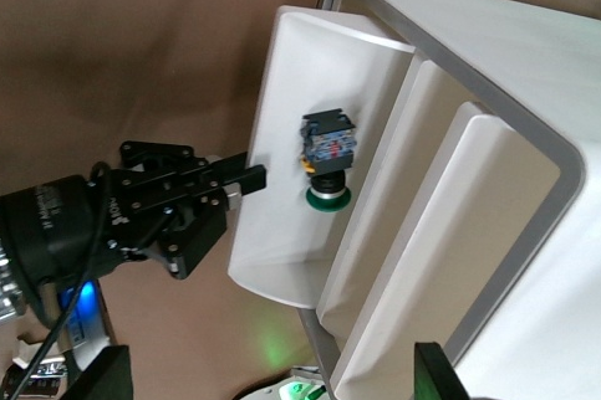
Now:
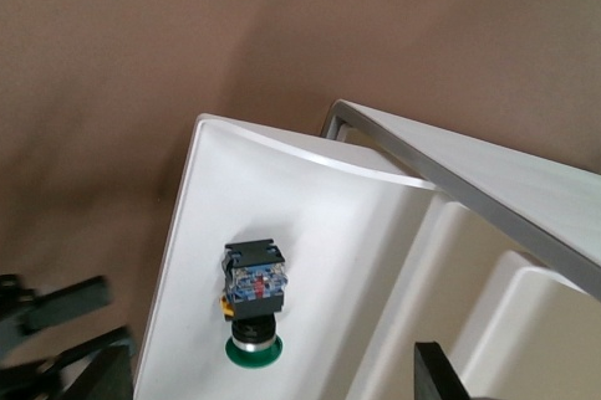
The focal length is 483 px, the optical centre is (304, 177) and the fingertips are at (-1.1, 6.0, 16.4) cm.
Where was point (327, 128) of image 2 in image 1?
out of view
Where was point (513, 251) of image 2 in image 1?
[469, 102]
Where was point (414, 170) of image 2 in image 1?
[396, 32]
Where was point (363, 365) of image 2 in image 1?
[359, 205]
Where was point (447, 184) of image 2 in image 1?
[420, 43]
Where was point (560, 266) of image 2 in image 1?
[501, 112]
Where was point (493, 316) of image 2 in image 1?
[451, 158]
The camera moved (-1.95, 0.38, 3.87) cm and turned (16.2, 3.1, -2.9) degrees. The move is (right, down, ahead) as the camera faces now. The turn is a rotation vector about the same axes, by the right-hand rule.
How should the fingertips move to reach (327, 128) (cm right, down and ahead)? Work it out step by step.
Same point in image 1: out of view, so can't triangulate
Depth by eye ~ 38.0 cm
Right of the camera = (x - centre x) * depth / focal length = (327 - 304) * 38.0 / 483 = 1.8 cm
Down from the camera = (y - centre y) * depth / focal length = (128 - 177) * 38.0 / 483 = -3.9 cm
Offset = (right, down, depth) - fingertips = (1.8, -3.9, 38.0) - (-1.1, 6.0, 16.4) = (2.9, -9.9, 21.6) cm
Between the fingers? no
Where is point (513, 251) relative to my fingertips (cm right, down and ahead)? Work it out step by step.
Same point in image 1: (469, 102)
Lens distortion: small
Without the rotation = (469, 102) rotated by (-16.2, -3.1, 2.9) degrees = (440, 247)
Disparity in x = 440 - 513 = -73 px
Pixels from centre = 440 - 304 = 136 px
Depth = (focal length * move right - pixels from centre * move ahead) / disparity = (483 * (-1.95) - 136 * 3.87) / (-73) = (-941.85 - 526.32) / (-73) = -1468.17 / (-73) = 20.1 cm
Right of the camera = (x - centre x) * depth / focal length = (513 - 304) * 20.1 / 483 = 8.7 cm
Down from the camera = (y - centre y) * depth / focal length = (251 - 177) * 20.1 / 483 = 3.1 cm
Offset = (right, down, depth) - fingertips = (8.7, 3.1, 20.1) - (-1.1, 6.0, 16.4) = (9.8, -2.9, 3.7) cm
Between the fingers? no
